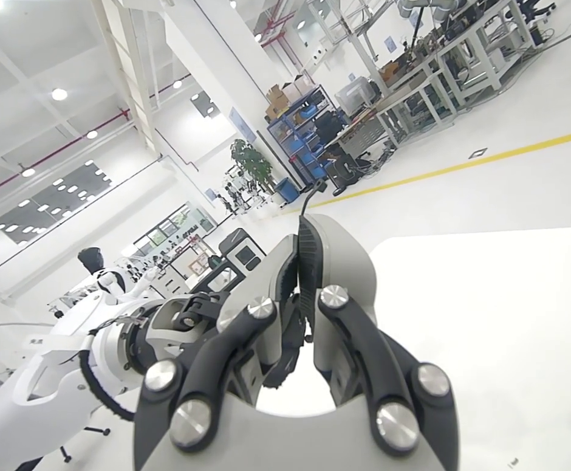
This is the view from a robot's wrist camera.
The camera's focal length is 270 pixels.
Find the depth of the point at [499, 73]. Give it in feet. Roughly is fine.
Answer: around 10 feet
Find the depth of the point at [443, 63]. Give it in feet. Roughly is fine.
Answer: around 11 feet
Find the depth of the point at [434, 204]. Give it in feet. Roughly is fine.
Answer: around 7 feet
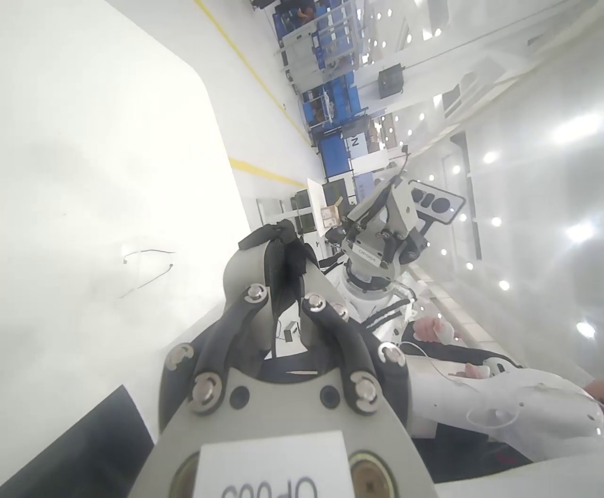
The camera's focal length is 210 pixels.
Find the depth of the point at [359, 147]. Give it in feet. Roughly is fine.
Answer: around 21 feet
Find the depth of the point at [232, 75]. Give it in feet. Roughly is fine.
Answer: around 8 feet
Find the depth of the point at [334, 66]. Give it in feet. Roughly is fine.
Answer: around 16 feet
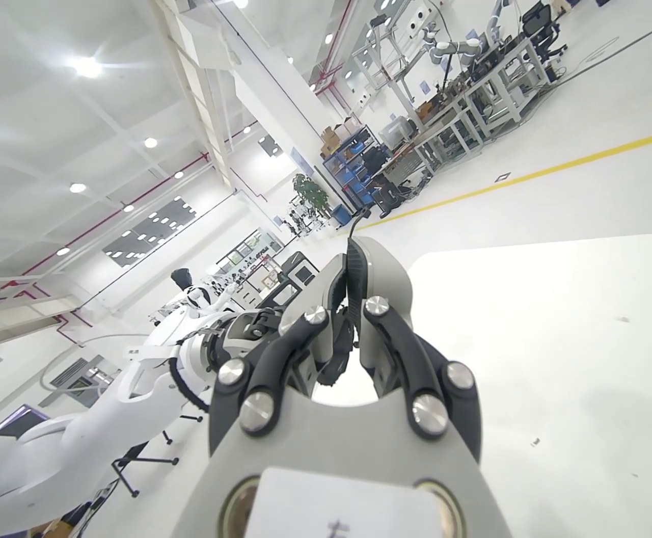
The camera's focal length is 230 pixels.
Find the depth of the point at [247, 67]. Give it in feet. Roughly is fine.
Answer: around 15 feet
Find the depth of the point at [477, 99]. Give it in feet. Roughly is fine.
Answer: around 11 feet
Find the depth of the point at [271, 55]. Give it in feet. Roughly is fine.
Answer: around 15 feet
